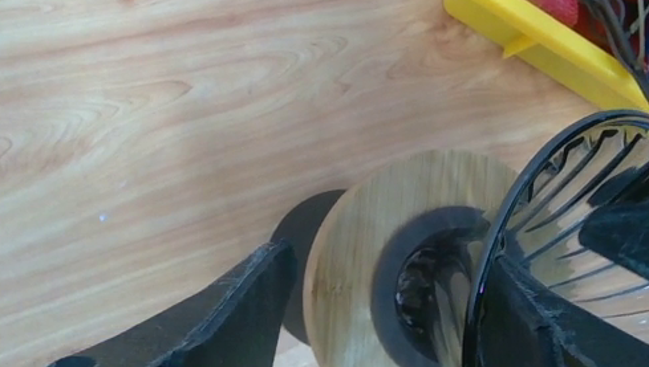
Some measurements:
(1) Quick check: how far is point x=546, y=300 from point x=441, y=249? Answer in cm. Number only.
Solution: 8.7
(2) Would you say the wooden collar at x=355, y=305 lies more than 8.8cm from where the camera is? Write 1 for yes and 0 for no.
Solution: 1
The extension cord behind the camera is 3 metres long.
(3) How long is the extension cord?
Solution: 3 metres
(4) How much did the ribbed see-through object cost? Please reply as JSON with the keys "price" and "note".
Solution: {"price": null, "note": "The photo can't show what it cost."}
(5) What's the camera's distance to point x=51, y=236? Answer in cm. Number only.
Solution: 29.2
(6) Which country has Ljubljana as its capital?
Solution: Slovenia
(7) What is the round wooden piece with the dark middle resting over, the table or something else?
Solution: The round wooden piece is over the wood-grain tabletop.
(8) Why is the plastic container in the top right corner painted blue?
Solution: It isn't blue; it's yellow.
